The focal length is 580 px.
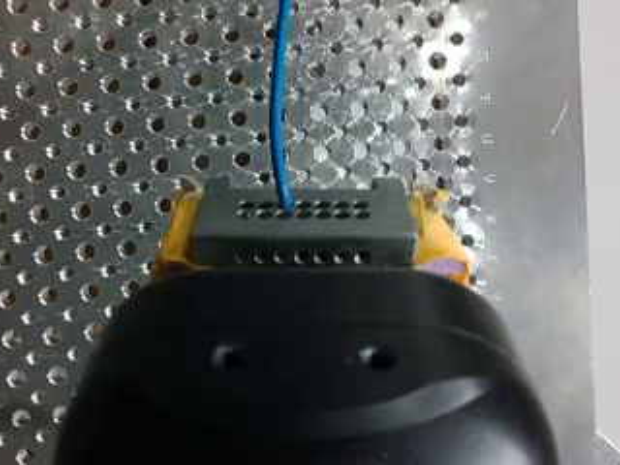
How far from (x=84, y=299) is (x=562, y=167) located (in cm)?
24.8

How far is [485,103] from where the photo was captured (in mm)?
295

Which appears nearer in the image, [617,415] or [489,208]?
[489,208]

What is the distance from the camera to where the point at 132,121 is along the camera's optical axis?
0.919 ft

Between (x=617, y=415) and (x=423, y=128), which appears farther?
(x=617, y=415)

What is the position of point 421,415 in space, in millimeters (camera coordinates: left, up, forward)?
(-13, -21, 67)

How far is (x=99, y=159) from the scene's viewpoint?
0.280m

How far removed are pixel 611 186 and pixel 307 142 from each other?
0.536 feet

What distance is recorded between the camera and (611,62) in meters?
0.306

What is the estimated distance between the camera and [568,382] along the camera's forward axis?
30.6 cm

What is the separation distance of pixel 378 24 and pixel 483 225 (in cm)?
11.3

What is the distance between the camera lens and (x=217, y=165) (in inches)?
11.22

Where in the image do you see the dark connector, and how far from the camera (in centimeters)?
(303, 231), 11.2 centimeters

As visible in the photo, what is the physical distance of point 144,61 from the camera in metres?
0.280

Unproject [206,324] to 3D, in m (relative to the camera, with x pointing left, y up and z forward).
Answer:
(0.014, -0.012, 0.077)

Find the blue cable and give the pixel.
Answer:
[281, 99]

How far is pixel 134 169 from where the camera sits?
0.282 metres
